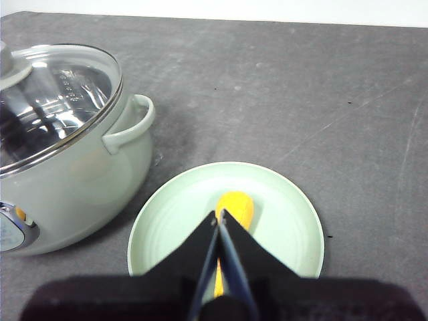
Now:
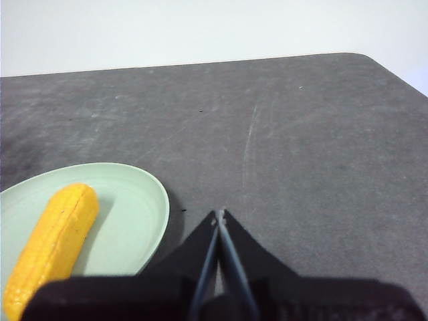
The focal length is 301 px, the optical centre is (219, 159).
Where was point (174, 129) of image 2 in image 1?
[320, 124]
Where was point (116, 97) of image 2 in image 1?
[257, 66]
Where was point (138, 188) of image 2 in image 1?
[287, 201]
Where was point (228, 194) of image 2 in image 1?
[377, 230]
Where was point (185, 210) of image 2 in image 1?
[331, 237]
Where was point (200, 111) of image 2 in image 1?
[349, 103]
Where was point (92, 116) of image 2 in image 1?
[235, 88]
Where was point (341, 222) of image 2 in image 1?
out of view
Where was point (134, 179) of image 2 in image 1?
[285, 191]
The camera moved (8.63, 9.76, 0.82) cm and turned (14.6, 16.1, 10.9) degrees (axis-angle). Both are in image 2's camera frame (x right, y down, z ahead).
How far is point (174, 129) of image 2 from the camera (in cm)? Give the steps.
In image 1: (320, 124)
Lens distortion: small
Without the rotation = (320, 124) rotated by (-14.6, -16.1, -10.9) degrees = (231, 191)
Disparity in y = 191 - 129 = 62 px
Pixels from centre = 191 - 159 = 32 px
Depth = (focal length · move down - pixels from centre · move ahead) / disparity = (301 · 9.76 - 32 · 0.82) / 62 = (2937.76 - 26.24) / 62 = 2911.52 / 62 = 47.0 cm
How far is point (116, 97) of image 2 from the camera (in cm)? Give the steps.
In image 1: (257, 66)
Lens distortion: small
Without the rotation = (257, 66) rotated by (-14.6, -16.1, -10.9) degrees = (162, 148)
Disparity in y = 148 - 97 = 51 px
Pixels from centre = 148 - 159 = -11 px
Depth = (focal length · move down - pixels from centre · move ahead) / disparity = (301 · 9.76 - (-11) · 0.82) / 51 = (2937.76 - (-9.02)) / 51 = 2946.78 / 51 = 57.8 cm
